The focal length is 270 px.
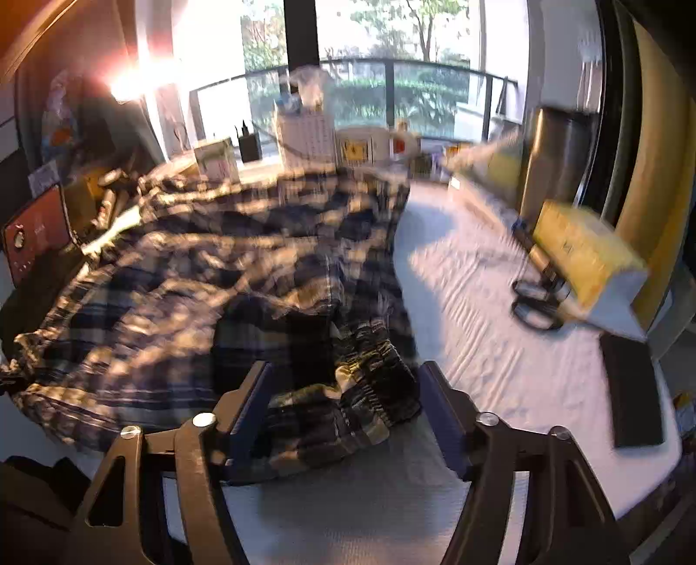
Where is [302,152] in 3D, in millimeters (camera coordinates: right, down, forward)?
(-73, -247, 404)

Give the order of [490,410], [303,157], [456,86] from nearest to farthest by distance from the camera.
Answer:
[490,410], [303,157], [456,86]

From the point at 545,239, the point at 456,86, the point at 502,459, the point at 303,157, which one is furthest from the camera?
the point at 456,86

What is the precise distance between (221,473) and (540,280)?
270 mm

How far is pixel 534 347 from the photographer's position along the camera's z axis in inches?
6.28

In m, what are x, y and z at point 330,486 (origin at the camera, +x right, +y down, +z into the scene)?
(-0.007, 0.099, 0.115)

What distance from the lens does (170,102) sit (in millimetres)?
1295

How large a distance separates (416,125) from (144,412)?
2316 mm

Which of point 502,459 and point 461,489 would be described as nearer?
point 502,459

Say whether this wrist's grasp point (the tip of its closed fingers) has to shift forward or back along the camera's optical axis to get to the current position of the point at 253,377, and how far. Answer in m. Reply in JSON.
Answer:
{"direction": "back", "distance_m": 0.035}

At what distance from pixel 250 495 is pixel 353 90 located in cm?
223.4

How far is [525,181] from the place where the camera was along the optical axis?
0.816 ft

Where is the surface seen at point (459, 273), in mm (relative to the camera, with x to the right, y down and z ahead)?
(102, -22, 224)

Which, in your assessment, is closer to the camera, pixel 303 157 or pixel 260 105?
pixel 303 157

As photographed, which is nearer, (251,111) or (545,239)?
(545,239)

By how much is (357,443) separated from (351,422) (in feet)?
0.035

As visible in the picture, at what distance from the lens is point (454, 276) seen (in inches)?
8.72

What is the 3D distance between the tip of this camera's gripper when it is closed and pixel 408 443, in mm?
54

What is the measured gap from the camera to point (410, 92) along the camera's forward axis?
155.9 centimetres

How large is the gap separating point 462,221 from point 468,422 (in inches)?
10.63

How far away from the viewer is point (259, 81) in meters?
1.465

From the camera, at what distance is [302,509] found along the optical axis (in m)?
0.106

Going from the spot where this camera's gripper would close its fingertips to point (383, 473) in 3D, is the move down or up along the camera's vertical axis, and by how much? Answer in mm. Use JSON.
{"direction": "down", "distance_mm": 55}

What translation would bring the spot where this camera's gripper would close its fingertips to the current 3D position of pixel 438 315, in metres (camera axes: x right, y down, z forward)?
(0.069, -0.023, 0.063)

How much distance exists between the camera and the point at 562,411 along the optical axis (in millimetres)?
121

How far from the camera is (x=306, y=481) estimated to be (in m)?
0.117

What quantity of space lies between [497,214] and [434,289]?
0.505 ft
